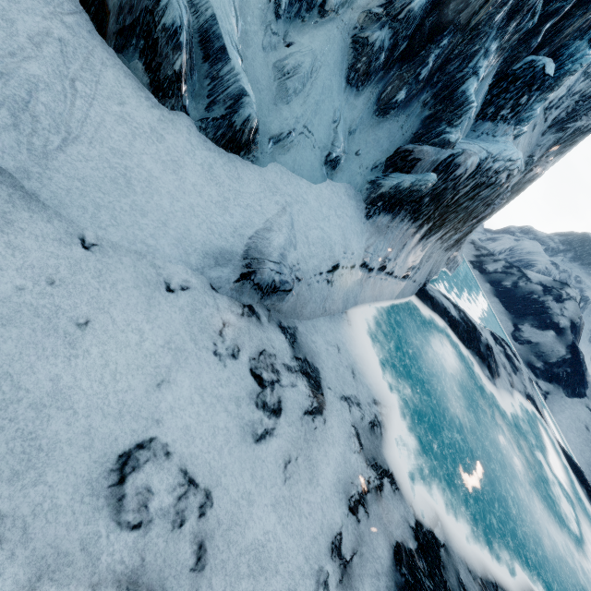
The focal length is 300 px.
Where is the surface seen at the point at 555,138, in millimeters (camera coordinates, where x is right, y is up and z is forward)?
(15711, 9516, 17859)

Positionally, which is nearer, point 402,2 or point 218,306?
point 218,306

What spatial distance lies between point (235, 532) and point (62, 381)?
276 centimetres

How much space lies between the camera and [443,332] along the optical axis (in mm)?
15398

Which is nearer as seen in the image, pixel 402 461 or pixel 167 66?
pixel 167 66

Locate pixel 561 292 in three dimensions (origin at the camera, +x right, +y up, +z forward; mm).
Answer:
(27413, 333, 30406)

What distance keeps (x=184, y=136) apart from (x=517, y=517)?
53.9 ft

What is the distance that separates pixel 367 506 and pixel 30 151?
7.86 metres

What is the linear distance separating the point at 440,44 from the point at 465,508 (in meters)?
12.9

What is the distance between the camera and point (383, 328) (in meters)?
10.8

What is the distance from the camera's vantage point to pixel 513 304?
30.3m

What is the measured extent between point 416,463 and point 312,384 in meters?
4.68

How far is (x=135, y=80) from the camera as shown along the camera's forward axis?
4.98 metres

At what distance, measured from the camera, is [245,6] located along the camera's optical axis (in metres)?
5.92

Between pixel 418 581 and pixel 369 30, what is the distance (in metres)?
11.8

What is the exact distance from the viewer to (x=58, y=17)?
14.2 feet

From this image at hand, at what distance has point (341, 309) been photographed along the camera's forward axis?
8.81 metres

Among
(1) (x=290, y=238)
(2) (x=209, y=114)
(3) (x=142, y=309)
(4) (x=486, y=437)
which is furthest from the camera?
(4) (x=486, y=437)

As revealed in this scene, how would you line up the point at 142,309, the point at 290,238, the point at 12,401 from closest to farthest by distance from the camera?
the point at 12,401
the point at 142,309
the point at 290,238

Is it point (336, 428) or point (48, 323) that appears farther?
point (336, 428)

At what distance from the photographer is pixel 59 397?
316cm

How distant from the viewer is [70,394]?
3236mm

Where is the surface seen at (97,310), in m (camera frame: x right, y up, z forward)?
(-2.56, -0.20, 3.83)
